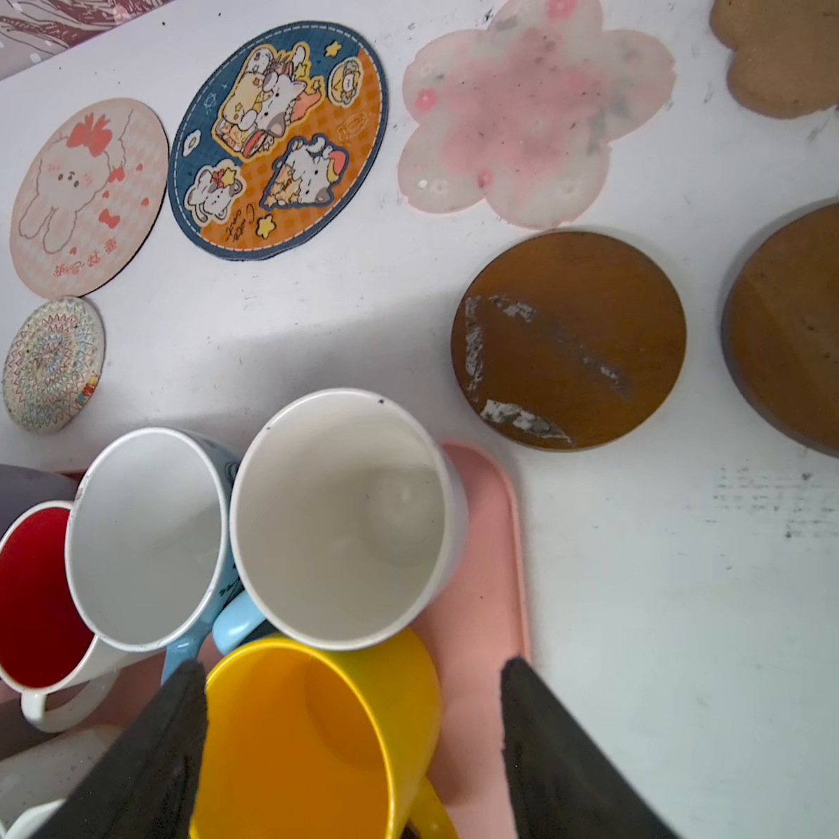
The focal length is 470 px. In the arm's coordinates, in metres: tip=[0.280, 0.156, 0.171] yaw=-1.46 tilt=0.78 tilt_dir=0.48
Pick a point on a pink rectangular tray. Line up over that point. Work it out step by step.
Pink rectangular tray: at (468, 627)
Spot straight below the gripper: (458, 602)
Gap right in the image ≈ 0.005 m
Gap up in the image ≈ -0.011 m
Image right, in the arm's axes = (cos(yaw), sin(yaw)) = (cos(-1.46), sin(-1.46)) = (0.111, -0.994)
Image up, in the arm's axes = (-sin(yaw), cos(yaw)) = (0.994, 0.111)
Move = gap right * image right + gap up * image up = 0.005 * (0.111, -0.994) + (-0.011) * (0.994, 0.111) = (-0.010, -0.006) m
Target = tip + move = (0.280, 0.156) + (-0.010, -0.006) = (0.270, 0.150) m
Length of the move = sqrt((-0.010)^2 + (-0.006)^2) = 0.012 m
Lined up before the move (within 0.02 m)? 0.012 < 0.02, so yes
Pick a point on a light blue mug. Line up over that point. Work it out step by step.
Light blue mug: at (152, 572)
Spot straight below the gripper: (458, 602)
Gap right in the image ≈ -0.131 m
Gap up in the image ≈ 0.014 m
Image right, in the arm's axes = (cos(yaw), sin(yaw)) = (cos(-1.46), sin(-1.46)) = (0.111, -0.994)
Image up, in the arm's axes = (-sin(yaw), cos(yaw)) = (0.994, 0.111)
Move = gap right * image right + gap up * image up = -0.131 * (0.111, -0.994) + 0.014 * (0.994, 0.111) = (-0.001, 0.132) m
Target = tip + move = (0.280, 0.156) + (-0.001, 0.132) = (0.279, 0.288) m
Length of the move = sqrt((-0.001)^2 + 0.132^2) = 0.132 m
Lined up before the move (within 0.02 m)? 0.132 >= 0.02, so no
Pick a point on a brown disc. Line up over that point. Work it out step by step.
Brown disc: at (571, 319)
Spot straight below the gripper: (458, 602)
Gap right in the image ≈ 0.065 m
Gap up in the image ≈ 0.131 m
Image right, in the arm's axes = (cos(yaw), sin(yaw)) = (cos(-1.46), sin(-1.46)) = (0.111, -0.994)
Image up, in the arm's axes = (-sin(yaw), cos(yaw)) = (0.994, 0.111)
Move = gap right * image right + gap up * image up = 0.065 * (0.111, -0.994) + 0.131 * (0.994, 0.111) = (0.137, -0.050) m
Target = tip + move = (0.280, 0.156) + (0.137, -0.050) = (0.417, 0.106) m
Length of the move = sqrt(0.137^2 + (-0.050)^2) = 0.146 m
Lined up before the move (within 0.02 m)? 0.146 >= 0.02, so no
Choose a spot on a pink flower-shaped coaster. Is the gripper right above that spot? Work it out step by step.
Pink flower-shaped coaster: at (524, 91)
Spot straight below the gripper: (458, 602)
Gap right in the image ≈ 0.054 m
Gap up in the image ≈ 0.273 m
Image right, in the arm's axes = (cos(yaw), sin(yaw)) = (cos(-1.46), sin(-1.46)) = (0.111, -0.994)
Image up, in the arm's axes = (-sin(yaw), cos(yaw)) = (0.994, 0.111)
Move = gap right * image right + gap up * image up = 0.054 * (0.111, -0.994) + 0.273 * (0.994, 0.111) = (0.277, -0.023) m
Target = tip + move = (0.280, 0.156) + (0.277, -0.023) = (0.557, 0.133) m
Length of the move = sqrt(0.277^2 + (-0.023)^2) = 0.278 m
Lined up (within 0.02 m)? 0.278 >= 0.02, so no
